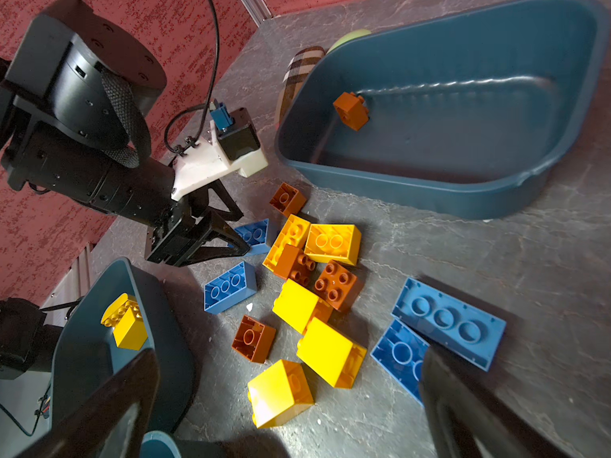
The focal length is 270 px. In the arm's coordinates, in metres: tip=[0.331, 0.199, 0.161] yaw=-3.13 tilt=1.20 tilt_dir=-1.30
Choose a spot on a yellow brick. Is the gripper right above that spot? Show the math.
Yellow brick: at (328, 352)
Where the gripper would land: (395, 397)
Error right in the image ≈ -0.035 m
Error up in the image ≈ 0.026 m
Image right, in the arm's axes = (cos(yaw), sin(yaw)) = (cos(-3.13), sin(-3.13)) = (-1.000, -0.012)
Image up, in the arm's axes = (-sin(yaw), cos(yaw)) = (0.012, -1.000)
Move = error right · image right + error up · image up = -0.035 · (-1.000, -0.012) + 0.026 · (0.012, -1.000) = (0.035, -0.026) m
Target = tip + move = (0.331, 0.199) + (0.035, -0.026) = (0.366, 0.173) m
Length of the move = √(0.035² + (-0.026)²) = 0.044 m
Lined up (within 0.02 m)? 0.044 ≥ 0.02, so no
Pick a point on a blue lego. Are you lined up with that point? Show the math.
Blue lego: at (447, 321)
Where the gripper would land: (395, 397)
Error right in the image ≈ 0.049 m
Error up in the image ≈ 0.039 m
Image right, in the arm's axes = (cos(yaw), sin(yaw)) = (cos(-3.13), sin(-3.13)) = (-1.000, -0.012)
Image up, in the arm's axes = (-sin(yaw), cos(yaw)) = (0.012, -1.000)
Move = error right · image right + error up · image up = 0.049 · (-1.000, -0.012) + 0.039 · (0.012, -1.000) = (-0.049, -0.040) m
Target = tip + move = (0.331, 0.199) + (-0.049, -0.040) = (0.282, 0.159) m
Length of the move = √((-0.049)² + (-0.040)²) = 0.063 m
Lined up (within 0.02 m)? 0.063 ≥ 0.02, so no
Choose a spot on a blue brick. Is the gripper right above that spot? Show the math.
Blue brick: at (232, 287)
Where the gripper would land: (395, 397)
Error right in the image ≈ -0.152 m
Error up in the image ≈ 0.107 m
Image right, in the arm's axes = (cos(yaw), sin(yaw)) = (cos(-3.13), sin(-3.13)) = (-1.000, -0.012)
Image up, in the arm's axes = (-sin(yaw), cos(yaw)) = (0.012, -1.000)
Move = error right · image right + error up · image up = -0.152 · (-1.000, -0.012) + 0.107 · (0.012, -1.000) = (0.153, -0.105) m
Target = tip + move = (0.331, 0.199) + (0.153, -0.105) = (0.484, 0.094) m
Length of the move = √(0.153² + (-0.105)²) = 0.186 m
Lined up (within 0.02 m)? 0.186 ≥ 0.02, so no
